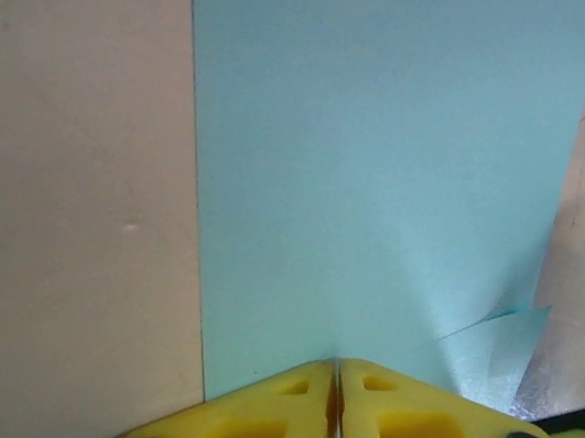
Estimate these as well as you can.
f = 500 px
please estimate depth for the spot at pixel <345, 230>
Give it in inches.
Around 3.3 inches
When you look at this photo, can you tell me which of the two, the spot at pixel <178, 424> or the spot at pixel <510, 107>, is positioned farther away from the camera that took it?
The spot at pixel <510, 107>
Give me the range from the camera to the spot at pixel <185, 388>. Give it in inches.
Around 2.9 inches
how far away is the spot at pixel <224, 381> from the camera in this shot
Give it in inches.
Around 3.1 inches
